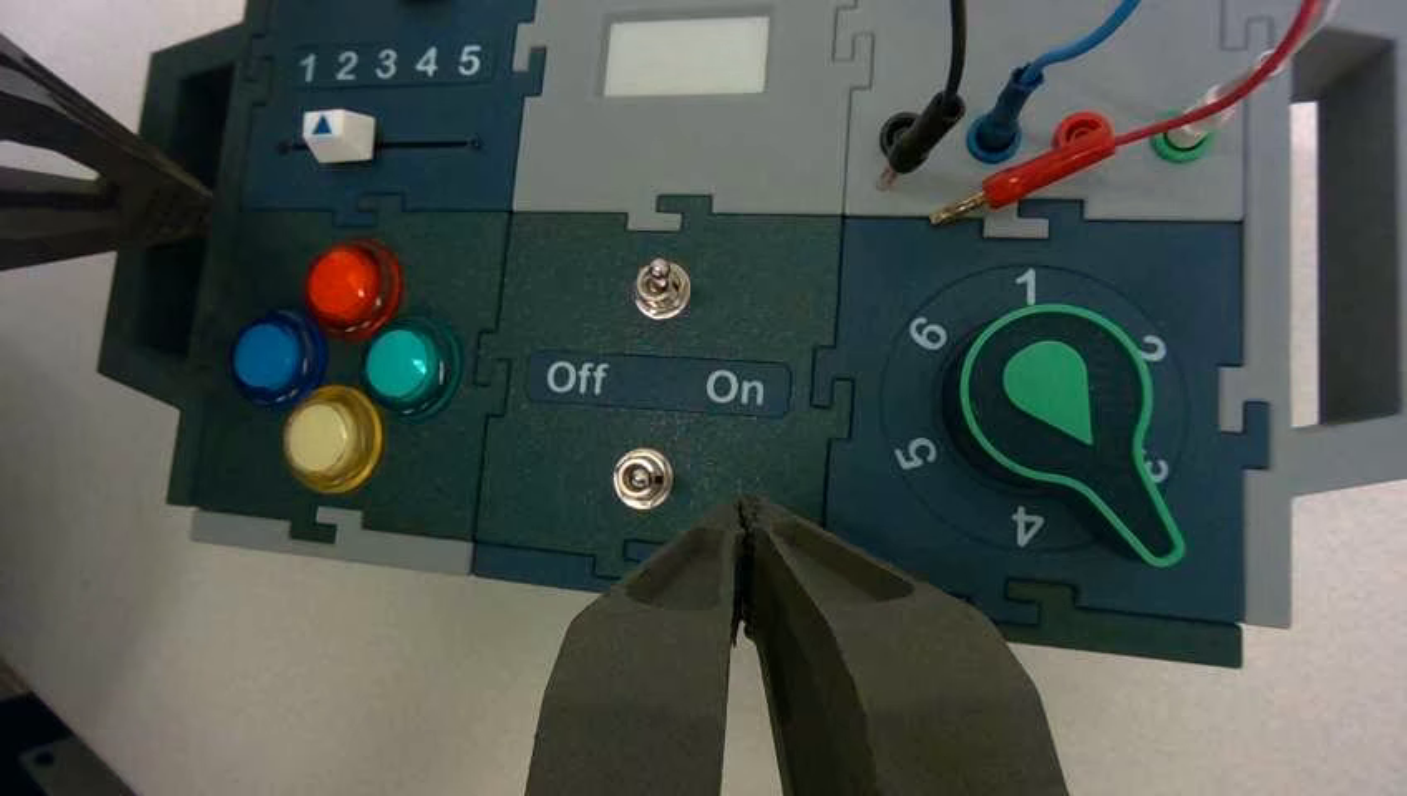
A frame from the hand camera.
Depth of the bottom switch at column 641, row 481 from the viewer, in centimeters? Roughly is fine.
About 20 centimeters from the camera.
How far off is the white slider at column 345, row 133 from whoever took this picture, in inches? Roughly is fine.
8 inches.
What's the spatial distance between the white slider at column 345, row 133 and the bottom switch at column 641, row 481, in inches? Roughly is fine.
roughly 5 inches
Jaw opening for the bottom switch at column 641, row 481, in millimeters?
Around 17 millimeters across.
